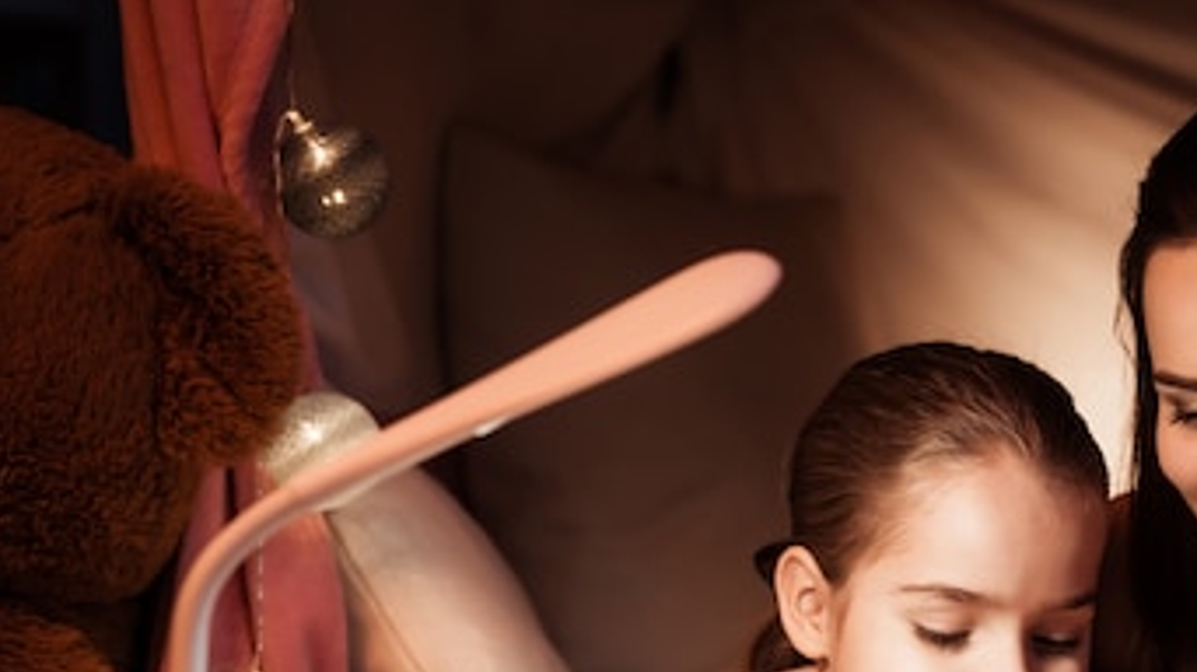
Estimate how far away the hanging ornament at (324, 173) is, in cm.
193.8
